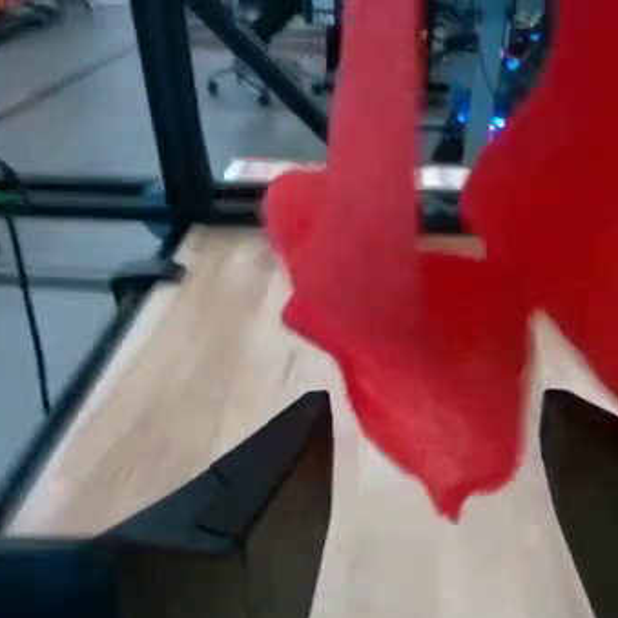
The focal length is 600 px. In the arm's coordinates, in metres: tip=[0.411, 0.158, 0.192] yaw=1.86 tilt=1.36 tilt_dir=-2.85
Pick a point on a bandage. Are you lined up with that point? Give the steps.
Bandage: pixel (438, 438)
Where the gripper would land if it went straight down: (439, 424)
Offset right in the image ≈ 0.000 m
Offset up in the image ≈ 0.001 m
Image right, in the arm's axes = (cos(yaw), sin(yaw)) = (cos(1.86), sin(1.86)) = (-0.285, 0.958)
Image up, in the arm's axes = (-sin(yaw), cos(yaw)) = (-0.958, -0.285)
Move = offset right * image right + offset up * image up = 0.000 * (-0.285, 0.958) + 0.001 * (-0.958, -0.285) = (-0.001, 0.000) m
Target = tip + move = (0.411, 0.158) + (-0.001, 0.000) = (0.410, 0.158) m
Distance to move = sqrt((-0.001)^2 + 0.000^2) = 0.001 m
Lined up (within 0.02 m)? 0.001 < 0.02, so yes
